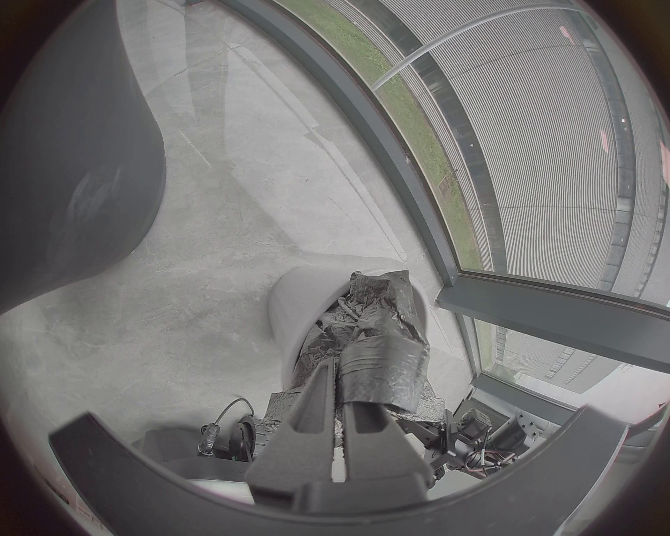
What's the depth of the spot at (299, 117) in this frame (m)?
0.328 meters.

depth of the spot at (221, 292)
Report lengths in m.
0.317 meters.

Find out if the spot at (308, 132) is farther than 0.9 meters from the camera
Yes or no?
No.

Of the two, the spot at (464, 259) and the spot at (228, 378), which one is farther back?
The spot at (464, 259).

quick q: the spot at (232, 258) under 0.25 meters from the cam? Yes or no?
No.

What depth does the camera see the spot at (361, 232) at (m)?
0.452 meters.

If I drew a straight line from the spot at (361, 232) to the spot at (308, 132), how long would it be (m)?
0.272 meters.

